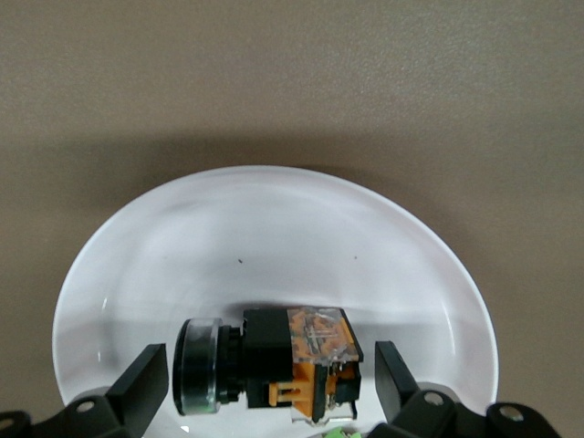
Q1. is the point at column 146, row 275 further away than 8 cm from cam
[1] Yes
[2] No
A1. [1] Yes

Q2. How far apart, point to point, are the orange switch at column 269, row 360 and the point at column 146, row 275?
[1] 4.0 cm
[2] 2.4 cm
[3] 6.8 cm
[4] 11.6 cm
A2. [3] 6.8 cm

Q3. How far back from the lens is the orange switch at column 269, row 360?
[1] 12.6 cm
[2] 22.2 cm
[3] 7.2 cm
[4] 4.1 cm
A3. [1] 12.6 cm

